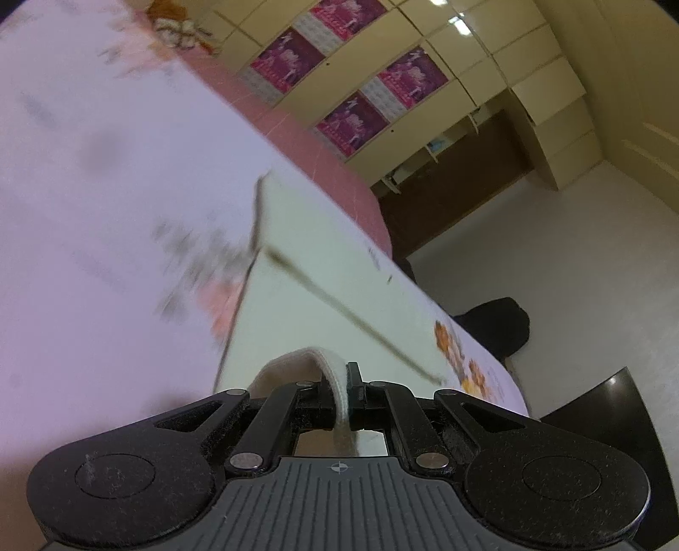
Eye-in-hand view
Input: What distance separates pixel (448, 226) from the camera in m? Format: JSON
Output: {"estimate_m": 3.73}
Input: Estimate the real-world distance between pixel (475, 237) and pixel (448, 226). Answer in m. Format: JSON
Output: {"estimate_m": 0.42}
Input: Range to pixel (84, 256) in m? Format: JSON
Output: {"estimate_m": 0.13}
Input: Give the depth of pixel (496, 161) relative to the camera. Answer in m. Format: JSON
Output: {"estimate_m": 3.11}
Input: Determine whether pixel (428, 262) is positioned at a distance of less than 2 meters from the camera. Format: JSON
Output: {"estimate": false}
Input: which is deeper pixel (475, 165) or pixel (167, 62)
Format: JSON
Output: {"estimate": "pixel (475, 165)"}
